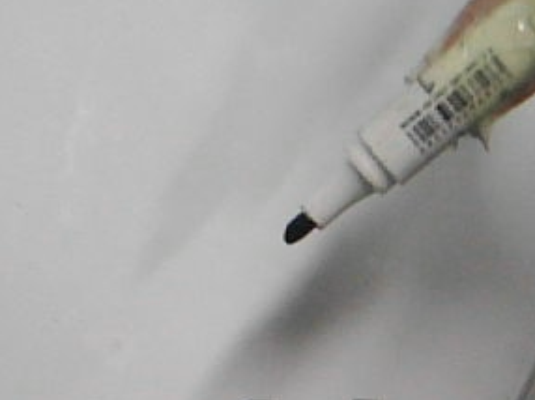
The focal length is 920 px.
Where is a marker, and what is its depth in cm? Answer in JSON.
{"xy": [462, 105], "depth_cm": 18.8}
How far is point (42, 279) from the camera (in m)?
0.195
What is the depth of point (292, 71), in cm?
24.8
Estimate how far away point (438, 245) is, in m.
0.290
